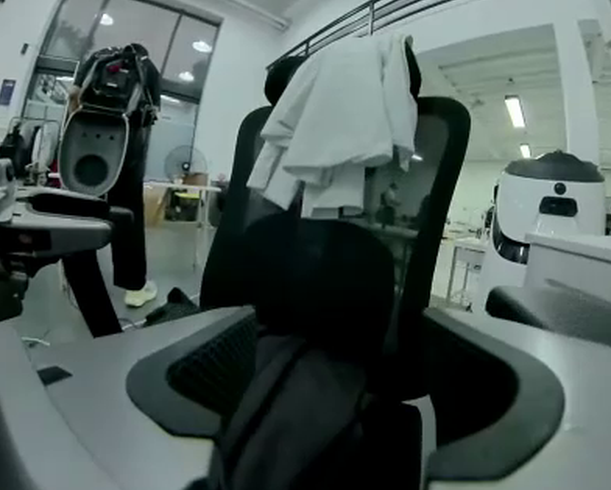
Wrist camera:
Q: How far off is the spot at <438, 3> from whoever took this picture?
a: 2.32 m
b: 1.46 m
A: b
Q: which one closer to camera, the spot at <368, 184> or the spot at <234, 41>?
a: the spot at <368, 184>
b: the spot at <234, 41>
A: a
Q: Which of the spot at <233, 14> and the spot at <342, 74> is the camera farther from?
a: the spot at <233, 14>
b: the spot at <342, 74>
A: a
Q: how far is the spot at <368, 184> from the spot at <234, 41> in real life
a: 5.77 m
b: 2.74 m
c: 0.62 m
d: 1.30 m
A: a
